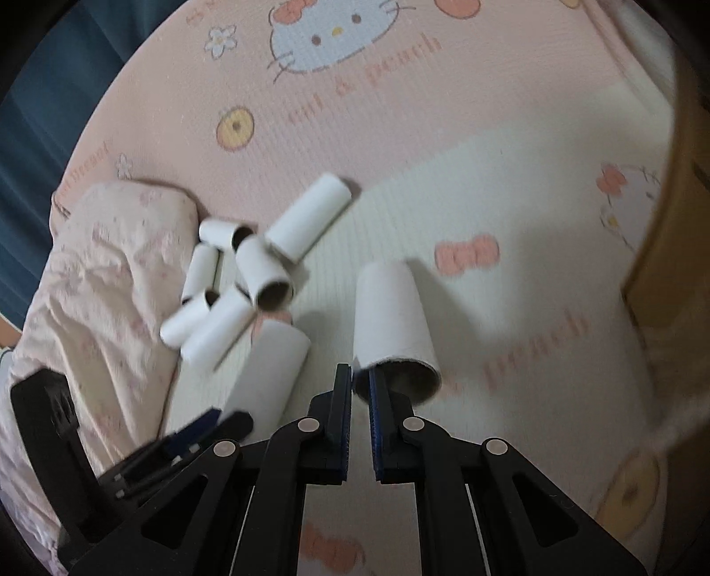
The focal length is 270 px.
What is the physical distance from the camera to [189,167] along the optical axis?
32.8 centimetres

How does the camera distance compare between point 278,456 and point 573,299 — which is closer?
point 278,456

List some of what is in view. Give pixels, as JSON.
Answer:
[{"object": "box wall", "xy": [679, 221]}]

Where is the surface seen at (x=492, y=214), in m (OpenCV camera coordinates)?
(0.109, -0.065, 0.192)

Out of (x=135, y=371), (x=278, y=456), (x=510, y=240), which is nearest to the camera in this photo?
(x=278, y=456)

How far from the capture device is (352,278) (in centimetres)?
21.7

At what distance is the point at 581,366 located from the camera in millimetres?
114

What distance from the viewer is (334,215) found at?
0.853 ft

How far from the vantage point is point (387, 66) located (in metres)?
0.22

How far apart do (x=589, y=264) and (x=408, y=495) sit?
190 millimetres

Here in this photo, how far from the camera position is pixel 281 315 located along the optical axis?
0.23m

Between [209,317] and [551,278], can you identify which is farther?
[209,317]

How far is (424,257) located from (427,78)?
0.21 m

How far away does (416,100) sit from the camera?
0.782 feet

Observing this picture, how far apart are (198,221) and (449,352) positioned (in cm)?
37.5

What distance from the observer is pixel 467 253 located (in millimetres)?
186

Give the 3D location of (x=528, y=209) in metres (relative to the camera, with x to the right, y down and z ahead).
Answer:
(0.139, -0.070, 0.180)

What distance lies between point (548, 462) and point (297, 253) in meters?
0.26
